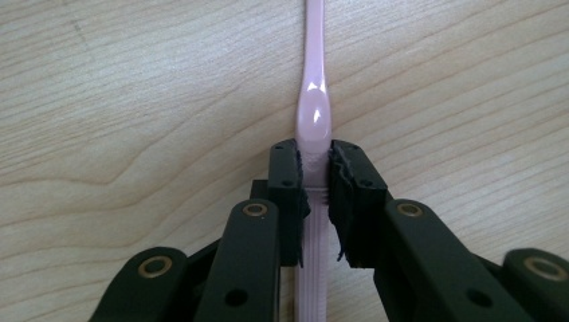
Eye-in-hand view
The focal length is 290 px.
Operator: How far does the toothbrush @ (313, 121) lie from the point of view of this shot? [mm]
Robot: 91 mm.
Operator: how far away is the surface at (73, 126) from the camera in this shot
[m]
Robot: Maybe 0.100 m.
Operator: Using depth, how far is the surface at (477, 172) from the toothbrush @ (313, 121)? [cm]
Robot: That's roughly 7.4 cm.
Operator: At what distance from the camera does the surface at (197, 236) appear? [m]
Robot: Looks like 0.110 m.
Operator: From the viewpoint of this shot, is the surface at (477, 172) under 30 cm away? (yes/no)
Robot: yes
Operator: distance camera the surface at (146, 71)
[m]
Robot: About 0.099 m.
